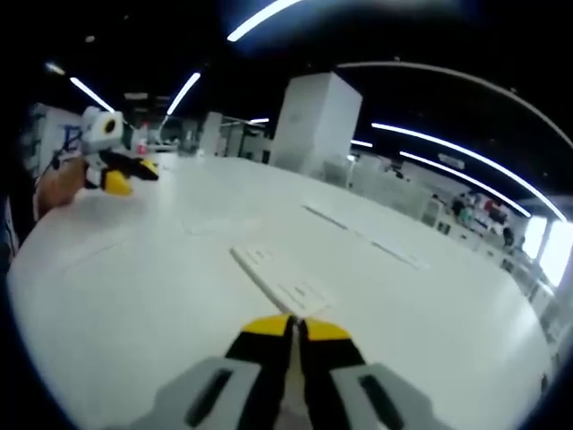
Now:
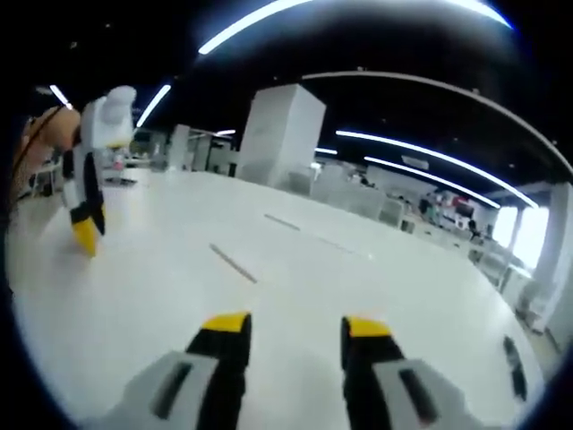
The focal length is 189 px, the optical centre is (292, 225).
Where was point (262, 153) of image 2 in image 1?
[297, 142]
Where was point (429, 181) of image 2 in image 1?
[464, 182]
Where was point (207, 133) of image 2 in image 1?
[240, 120]
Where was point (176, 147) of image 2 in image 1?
[208, 134]
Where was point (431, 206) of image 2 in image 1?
[465, 208]
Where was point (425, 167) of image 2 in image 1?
[461, 167]
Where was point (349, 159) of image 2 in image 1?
[385, 154]
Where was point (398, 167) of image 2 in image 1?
[434, 165]
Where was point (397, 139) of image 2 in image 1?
[435, 135]
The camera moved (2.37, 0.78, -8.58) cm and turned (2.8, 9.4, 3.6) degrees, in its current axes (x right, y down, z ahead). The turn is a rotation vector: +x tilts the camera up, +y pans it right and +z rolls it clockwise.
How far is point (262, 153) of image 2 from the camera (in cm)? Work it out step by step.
In image 1: (297, 142)
Lens distortion: too large to triangulate
Depth by eye ≈ 303.2 cm
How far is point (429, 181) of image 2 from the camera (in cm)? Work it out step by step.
In image 1: (464, 182)
Lens distortion: too large to triangulate
Depth by eye ≈ 389.2 cm
